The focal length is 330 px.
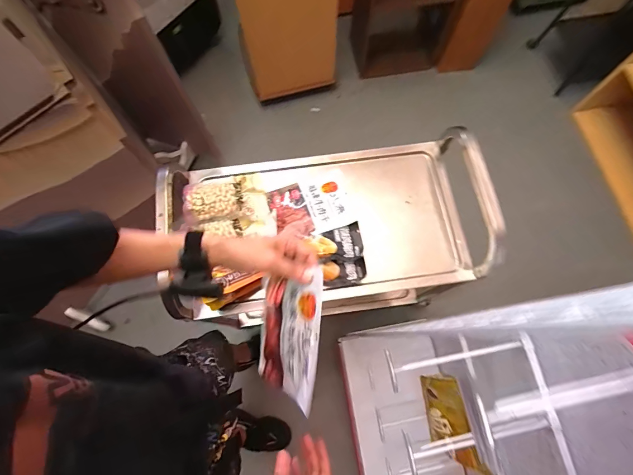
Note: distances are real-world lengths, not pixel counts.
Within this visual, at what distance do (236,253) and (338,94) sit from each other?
159.8 centimetres

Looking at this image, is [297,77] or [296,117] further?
[296,117]

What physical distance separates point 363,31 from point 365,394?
1.60m

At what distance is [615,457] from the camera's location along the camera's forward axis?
21.38 inches

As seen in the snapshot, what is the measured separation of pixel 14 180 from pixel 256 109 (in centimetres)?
111.8

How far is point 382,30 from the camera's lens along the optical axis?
1567mm

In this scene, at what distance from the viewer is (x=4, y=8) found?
0.69 m

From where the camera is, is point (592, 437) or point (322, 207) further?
point (322, 207)

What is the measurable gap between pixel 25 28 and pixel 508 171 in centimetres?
252.1

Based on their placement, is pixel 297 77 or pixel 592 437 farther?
pixel 297 77

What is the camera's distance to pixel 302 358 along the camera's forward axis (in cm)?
42.9

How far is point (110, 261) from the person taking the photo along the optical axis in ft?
1.33

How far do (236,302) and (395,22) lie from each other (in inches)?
58.36

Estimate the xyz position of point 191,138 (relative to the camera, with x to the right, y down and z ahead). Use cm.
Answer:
(-58.6, -46.4, 155.7)

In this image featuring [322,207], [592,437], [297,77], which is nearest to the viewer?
[592,437]

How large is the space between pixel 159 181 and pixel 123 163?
471 mm

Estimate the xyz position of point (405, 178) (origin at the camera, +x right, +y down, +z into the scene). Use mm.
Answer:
(243, -160, 898)

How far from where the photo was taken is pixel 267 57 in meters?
1.43

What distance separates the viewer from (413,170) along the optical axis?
904mm

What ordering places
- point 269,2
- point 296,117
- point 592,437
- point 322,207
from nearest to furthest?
point 592,437 → point 322,207 → point 269,2 → point 296,117

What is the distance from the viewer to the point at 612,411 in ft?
1.78

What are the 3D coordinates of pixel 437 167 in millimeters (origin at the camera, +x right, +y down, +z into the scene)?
(339, -194, 923)

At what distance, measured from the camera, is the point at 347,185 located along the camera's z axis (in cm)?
86.9
